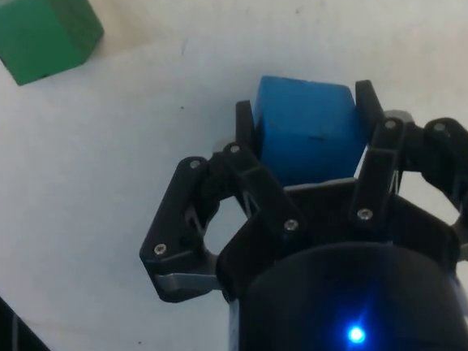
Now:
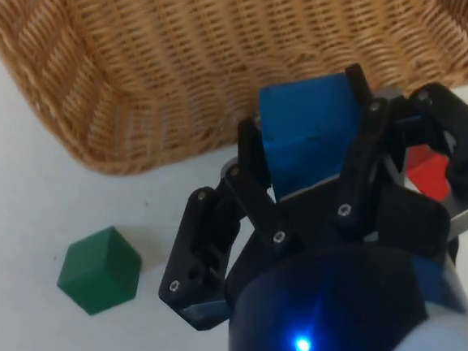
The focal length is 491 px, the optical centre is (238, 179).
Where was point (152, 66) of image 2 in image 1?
out of view
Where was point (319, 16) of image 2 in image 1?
out of view
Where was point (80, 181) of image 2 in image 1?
out of view
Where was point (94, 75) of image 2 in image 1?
out of view
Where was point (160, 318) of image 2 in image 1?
[123, 140]
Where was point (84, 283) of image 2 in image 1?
[11, 18]
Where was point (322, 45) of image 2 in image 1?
out of view
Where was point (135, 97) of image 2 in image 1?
out of view
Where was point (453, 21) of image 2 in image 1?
out of view
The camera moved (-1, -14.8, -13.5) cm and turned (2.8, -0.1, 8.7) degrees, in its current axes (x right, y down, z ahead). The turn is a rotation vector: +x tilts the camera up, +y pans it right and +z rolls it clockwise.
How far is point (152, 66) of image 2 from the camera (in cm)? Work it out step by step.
Match in image 1: out of view, so can't triangulate
Estimated depth: about 34.8 cm
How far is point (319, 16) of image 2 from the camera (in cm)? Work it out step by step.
Match in image 1: out of view, so can't triangulate
Estimated depth: about 33.4 cm
